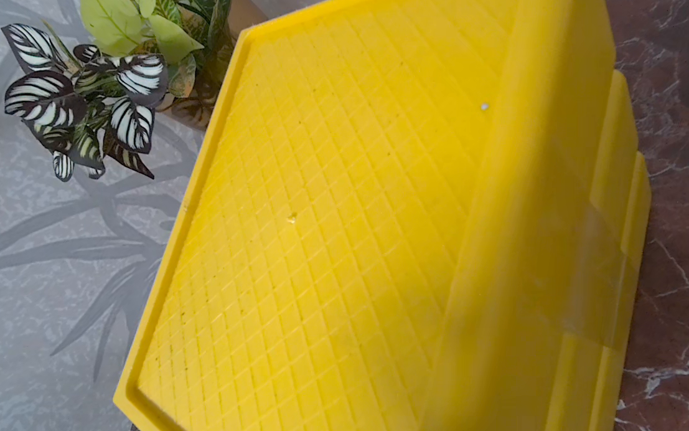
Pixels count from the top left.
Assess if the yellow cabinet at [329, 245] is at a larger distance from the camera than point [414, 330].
yes
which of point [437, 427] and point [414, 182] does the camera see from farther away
point [414, 182]
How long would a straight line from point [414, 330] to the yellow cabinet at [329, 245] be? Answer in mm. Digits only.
47
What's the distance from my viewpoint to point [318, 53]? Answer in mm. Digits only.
197
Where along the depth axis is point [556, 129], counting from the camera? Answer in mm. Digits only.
122
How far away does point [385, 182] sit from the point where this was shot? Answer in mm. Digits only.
147
